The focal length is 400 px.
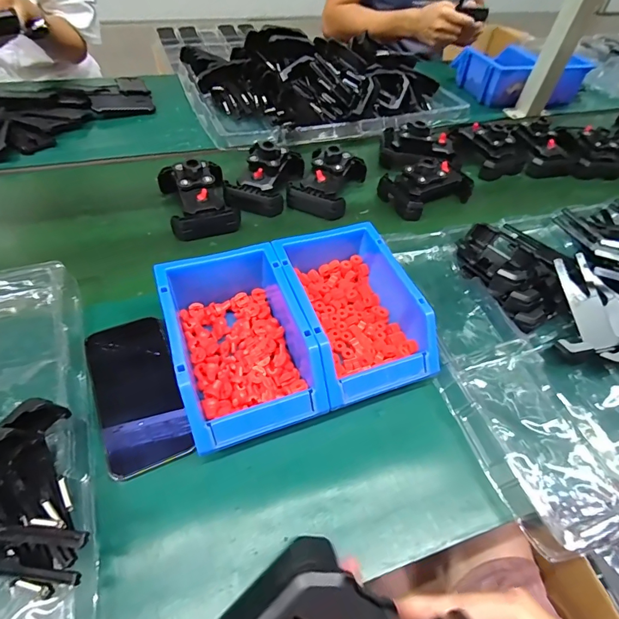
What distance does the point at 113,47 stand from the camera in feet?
6.906

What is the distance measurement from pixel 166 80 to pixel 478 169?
26.11 inches

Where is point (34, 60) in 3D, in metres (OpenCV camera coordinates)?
(-0.687, -0.622, 1.007)

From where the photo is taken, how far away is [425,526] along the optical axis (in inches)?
13.60

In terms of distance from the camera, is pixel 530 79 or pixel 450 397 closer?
pixel 450 397

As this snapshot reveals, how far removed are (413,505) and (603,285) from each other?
13.37 inches

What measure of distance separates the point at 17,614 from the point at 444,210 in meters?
0.719

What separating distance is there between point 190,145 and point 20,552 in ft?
2.011

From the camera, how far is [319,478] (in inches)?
14.43

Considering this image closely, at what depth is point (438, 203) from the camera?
70.0 cm

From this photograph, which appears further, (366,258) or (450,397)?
(366,258)

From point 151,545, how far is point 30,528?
88mm

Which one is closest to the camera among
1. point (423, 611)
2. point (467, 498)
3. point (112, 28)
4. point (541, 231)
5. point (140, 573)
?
point (423, 611)

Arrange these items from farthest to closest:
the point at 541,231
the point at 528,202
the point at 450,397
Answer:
the point at 528,202, the point at 541,231, the point at 450,397

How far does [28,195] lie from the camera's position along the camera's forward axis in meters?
0.803

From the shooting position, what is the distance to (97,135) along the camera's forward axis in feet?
2.356

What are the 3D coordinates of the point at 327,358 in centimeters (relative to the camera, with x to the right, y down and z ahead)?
(1.6, 4.4, 36.3)

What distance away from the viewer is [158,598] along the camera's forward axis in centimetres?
30.3

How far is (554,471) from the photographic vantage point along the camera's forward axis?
37.6 centimetres

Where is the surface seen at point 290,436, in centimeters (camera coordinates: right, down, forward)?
(-1.9, 12.3, 39.0)

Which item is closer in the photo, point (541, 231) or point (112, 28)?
point (541, 231)

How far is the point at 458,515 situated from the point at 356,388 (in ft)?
0.457

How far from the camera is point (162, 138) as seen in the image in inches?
28.91
